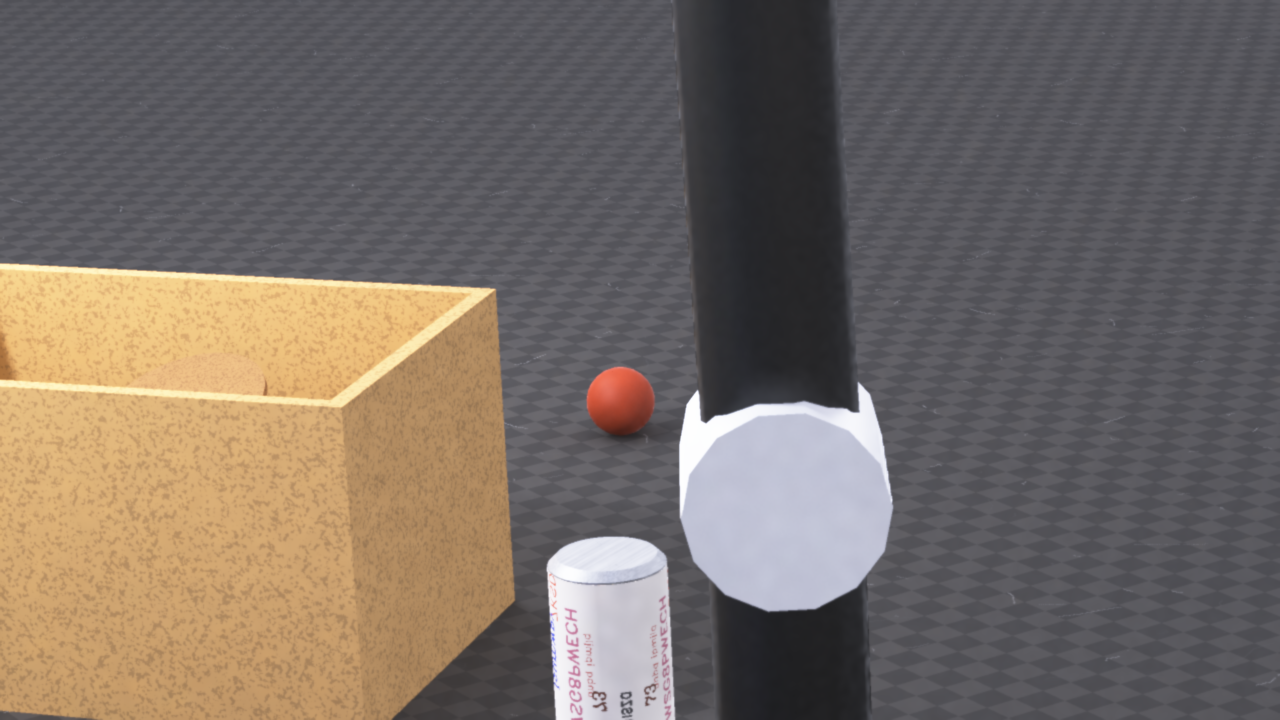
camera range to the ball at <620, 401>: 2.4 meters
point <879, 263> observed depth: 2.8 meters
distance from camera to point <834, 537>: 1.7 meters
depth reading for point <1130, 93>: 3.2 meters
